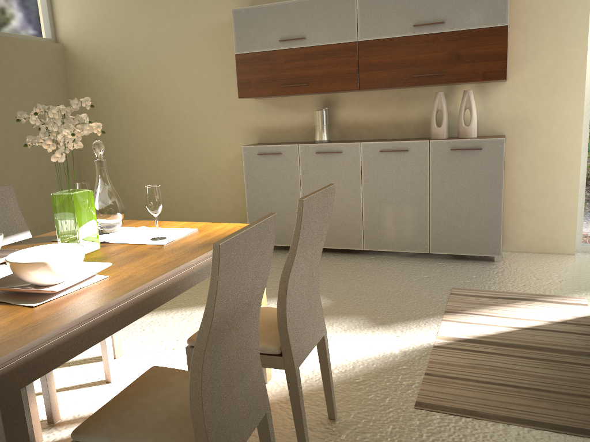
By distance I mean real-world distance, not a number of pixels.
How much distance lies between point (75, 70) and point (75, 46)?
10.3 inches

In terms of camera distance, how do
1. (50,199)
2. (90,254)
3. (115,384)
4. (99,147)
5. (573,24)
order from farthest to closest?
1. (50,199)
2. (573,24)
3. (115,384)
4. (99,147)
5. (90,254)

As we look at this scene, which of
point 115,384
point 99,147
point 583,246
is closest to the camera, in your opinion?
point 99,147

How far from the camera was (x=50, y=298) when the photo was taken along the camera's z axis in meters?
1.52

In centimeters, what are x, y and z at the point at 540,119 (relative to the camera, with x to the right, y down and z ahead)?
(200, -83, 418)

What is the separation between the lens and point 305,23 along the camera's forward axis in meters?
4.38

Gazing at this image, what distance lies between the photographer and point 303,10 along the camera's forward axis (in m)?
4.37

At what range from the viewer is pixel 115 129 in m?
5.78

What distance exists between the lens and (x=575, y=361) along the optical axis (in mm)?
2554

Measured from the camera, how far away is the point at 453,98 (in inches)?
173

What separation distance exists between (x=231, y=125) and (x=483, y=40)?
8.21 feet

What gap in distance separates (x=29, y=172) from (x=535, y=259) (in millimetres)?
5026

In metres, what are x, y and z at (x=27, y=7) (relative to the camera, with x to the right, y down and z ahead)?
(-2.87, -2.29, 5.48)

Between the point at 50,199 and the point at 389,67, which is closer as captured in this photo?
the point at 389,67

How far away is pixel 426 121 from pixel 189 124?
8.05ft

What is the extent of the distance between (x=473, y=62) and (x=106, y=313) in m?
3.49

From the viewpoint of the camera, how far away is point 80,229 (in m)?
1.99

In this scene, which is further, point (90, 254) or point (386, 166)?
point (386, 166)

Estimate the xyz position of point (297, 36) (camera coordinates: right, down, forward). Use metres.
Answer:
(0.02, -1.60, 4.43)

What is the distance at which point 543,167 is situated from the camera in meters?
4.24

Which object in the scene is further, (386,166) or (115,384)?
(386,166)

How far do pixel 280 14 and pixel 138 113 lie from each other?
2.08 meters

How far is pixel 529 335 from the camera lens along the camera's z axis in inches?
113
